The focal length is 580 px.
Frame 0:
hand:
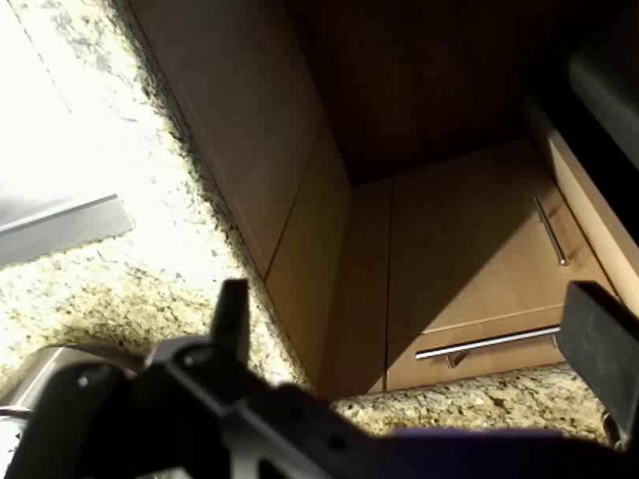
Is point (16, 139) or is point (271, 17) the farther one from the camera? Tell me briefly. Point (271, 17) is further.
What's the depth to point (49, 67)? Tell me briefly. 0.52 m or so.
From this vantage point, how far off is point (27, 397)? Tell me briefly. Its depth is about 0.56 m.
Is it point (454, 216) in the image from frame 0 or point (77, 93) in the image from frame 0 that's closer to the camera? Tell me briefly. point (77, 93) in the image from frame 0
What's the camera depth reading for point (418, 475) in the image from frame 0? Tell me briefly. Around 0.08 m.
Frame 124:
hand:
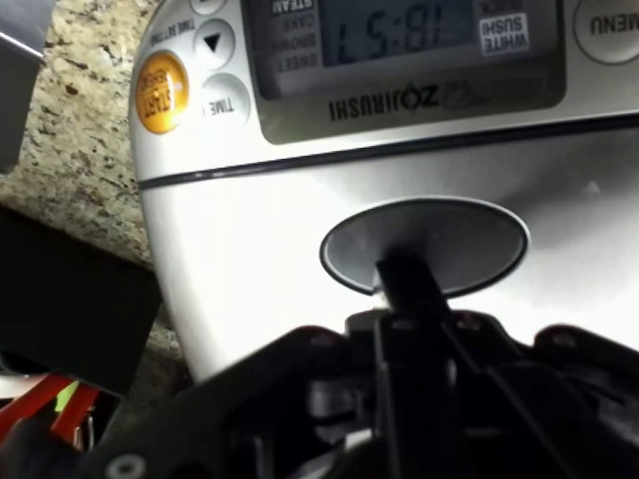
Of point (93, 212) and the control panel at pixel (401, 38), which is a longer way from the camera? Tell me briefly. Point (93, 212) is more distant.
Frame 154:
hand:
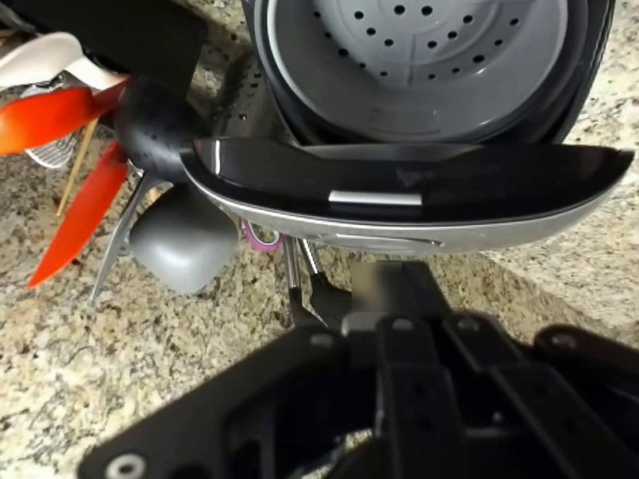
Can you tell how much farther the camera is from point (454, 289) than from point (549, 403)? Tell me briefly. About 0.70 m further away.
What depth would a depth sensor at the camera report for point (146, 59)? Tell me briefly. The depth is 0.52 m.
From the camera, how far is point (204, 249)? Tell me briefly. Roughly 0.43 m.
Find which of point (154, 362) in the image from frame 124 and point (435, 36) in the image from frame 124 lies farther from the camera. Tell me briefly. I think point (154, 362) in the image from frame 124.
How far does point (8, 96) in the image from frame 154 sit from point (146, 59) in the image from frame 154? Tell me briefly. I get 0.15 m.
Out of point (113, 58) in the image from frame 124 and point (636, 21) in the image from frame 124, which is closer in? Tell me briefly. It looks like point (636, 21) in the image from frame 124 is nearer.
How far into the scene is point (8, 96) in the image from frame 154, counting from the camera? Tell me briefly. I'd say 0.54 m.
